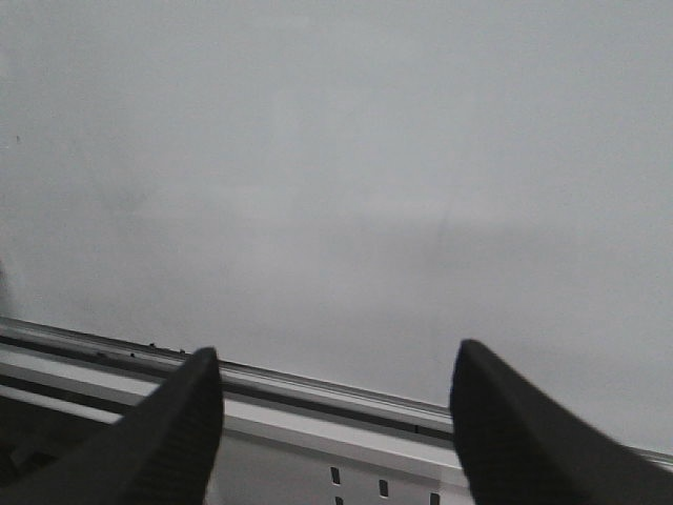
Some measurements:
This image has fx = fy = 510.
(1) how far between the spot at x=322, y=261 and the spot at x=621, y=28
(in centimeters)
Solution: around 17.6 centimeters
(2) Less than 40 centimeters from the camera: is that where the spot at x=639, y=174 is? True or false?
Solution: true
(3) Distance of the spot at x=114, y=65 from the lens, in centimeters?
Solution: around 26.3 centimeters
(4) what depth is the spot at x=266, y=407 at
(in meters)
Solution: around 0.393 meters
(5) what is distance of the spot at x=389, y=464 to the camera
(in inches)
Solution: around 14.5 inches
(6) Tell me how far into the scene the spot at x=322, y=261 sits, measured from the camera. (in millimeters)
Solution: around 291 millimeters
